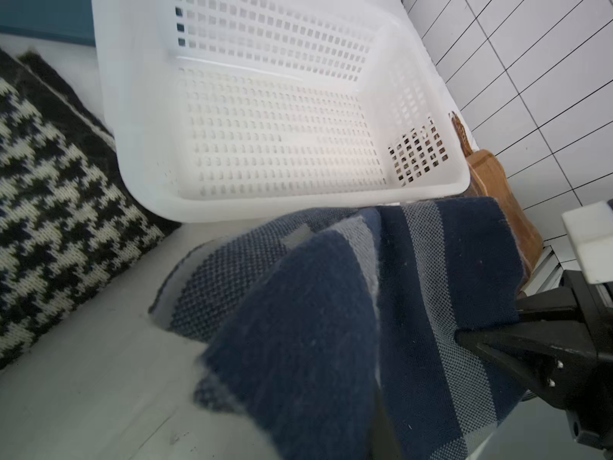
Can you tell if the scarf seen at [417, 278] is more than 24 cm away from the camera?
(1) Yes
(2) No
(2) No

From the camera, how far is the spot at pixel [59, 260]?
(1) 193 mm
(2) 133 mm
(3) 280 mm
(1) 193 mm

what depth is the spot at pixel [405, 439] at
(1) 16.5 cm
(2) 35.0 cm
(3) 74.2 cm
(1) 16.5 cm

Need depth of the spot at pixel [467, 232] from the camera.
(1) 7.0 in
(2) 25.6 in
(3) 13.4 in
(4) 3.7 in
(1) 7.0 in

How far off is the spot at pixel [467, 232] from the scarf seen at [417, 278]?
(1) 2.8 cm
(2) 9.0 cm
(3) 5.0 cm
(3) 5.0 cm

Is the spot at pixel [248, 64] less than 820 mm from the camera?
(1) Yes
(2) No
(1) Yes

